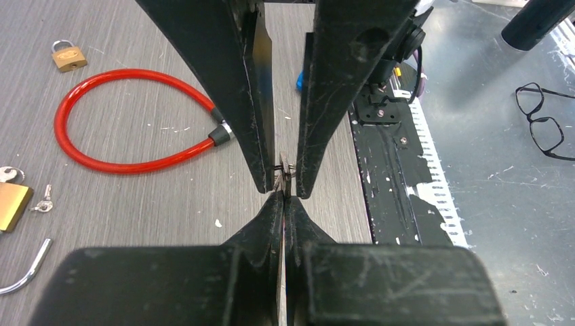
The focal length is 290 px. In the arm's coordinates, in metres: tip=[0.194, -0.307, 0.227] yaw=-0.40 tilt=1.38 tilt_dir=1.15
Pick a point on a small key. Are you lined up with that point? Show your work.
Small key: pixel (45, 205)
Spot straight below the gripper: (281, 200)
Offset right in the image ~ -0.254 m
Offset up in the image ~ 0.063 m
Image right, in the arm's axes = (cos(yaw), sin(yaw)) = (cos(-0.40), sin(-0.40)) = (0.921, -0.389)
Image up, in the arm's axes = (-sin(yaw), cos(yaw)) = (0.389, 0.921)
Move = offset right * image right + offset up * image up = -0.254 * (0.921, -0.389) + 0.063 * (0.389, 0.921) = (-0.209, 0.157) m
Goal = tip + move = (0.194, -0.307) + (-0.209, 0.157) = (-0.015, -0.150) m
Length of the move = sqrt((-0.209)**2 + 0.157**2) = 0.261 m
Lined up (within 0.02 m)? 0.261 >= 0.02, so no
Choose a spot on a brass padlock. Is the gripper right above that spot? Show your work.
Brass padlock: pixel (68, 58)
Spot straight below the gripper: (281, 200)
Offset right in the image ~ -0.292 m
Offset up in the image ~ 0.278 m
Image right, in the arm's axes = (cos(yaw), sin(yaw)) = (cos(-0.40), sin(-0.40)) = (0.921, -0.389)
Image up, in the arm's axes = (-sin(yaw), cos(yaw)) = (0.389, 0.921)
Move = offset right * image right + offset up * image up = -0.292 * (0.921, -0.389) + 0.278 * (0.389, 0.921) = (-0.161, 0.370) m
Goal = tip + move = (0.194, -0.307) + (-0.161, 0.370) = (0.033, 0.063) m
Length of the move = sqrt((-0.161)**2 + 0.370**2) = 0.404 m
Lined up (within 0.02 m)? 0.404 >= 0.02, so no
